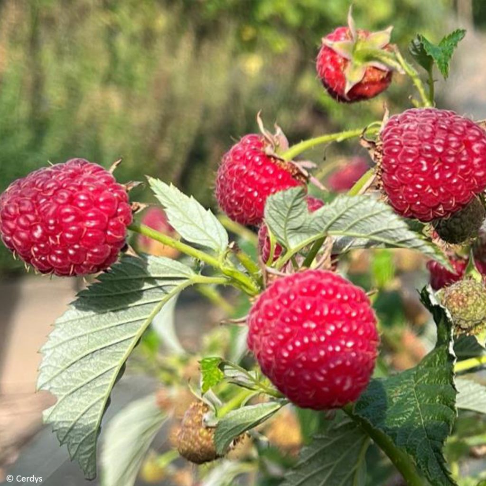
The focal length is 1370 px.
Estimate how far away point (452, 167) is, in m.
0.226
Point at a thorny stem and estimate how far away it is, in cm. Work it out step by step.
Pixel: (200, 256)
Edge pixels: (133, 223), (259, 289)
Apparent size = √((259 − 133)² + (289 − 223)²) = 142 px
Real size ≈ 2.4 cm
Depth = focal length × real size ÷ apparent size = 1370 × 2.4 ÷ 142 = 23.2 cm
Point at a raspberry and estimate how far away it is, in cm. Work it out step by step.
Pixel: (314, 338)
Edge pixels: (284, 276), (345, 403)
Apparent size = √((345 − 284)² + (403 − 276)²) = 141 px
Real size ≈ 2.1 cm
Depth = focal length × real size ÷ apparent size = 1370 × 2.1 ÷ 141 = 20.4 cm
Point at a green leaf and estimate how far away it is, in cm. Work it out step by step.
Pixel: (101, 346)
Edge pixels: (57, 435), (148, 257)
Apparent size = √((148 − 57)² + (435 − 257)²) = 200 px
Real size ≈ 3.4 cm
Depth = focal length × real size ÷ apparent size = 1370 × 3.4 ÷ 200 = 23.3 cm
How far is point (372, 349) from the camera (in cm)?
20.7
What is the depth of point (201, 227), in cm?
23.5
